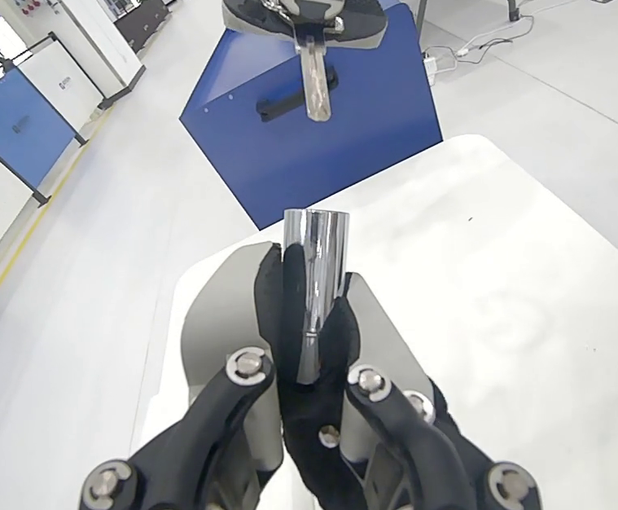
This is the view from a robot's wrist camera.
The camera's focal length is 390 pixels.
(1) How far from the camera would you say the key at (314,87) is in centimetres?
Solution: 14.3 cm
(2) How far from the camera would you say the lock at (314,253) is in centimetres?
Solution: 11.0 cm
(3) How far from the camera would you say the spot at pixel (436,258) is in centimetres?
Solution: 50.0 cm
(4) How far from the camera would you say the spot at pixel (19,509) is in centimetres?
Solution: 133.2 cm
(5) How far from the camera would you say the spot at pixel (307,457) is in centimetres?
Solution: 10.4 cm
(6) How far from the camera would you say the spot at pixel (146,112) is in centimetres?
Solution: 455.9 cm
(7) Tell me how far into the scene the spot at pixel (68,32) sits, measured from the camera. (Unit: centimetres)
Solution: 509.2 cm
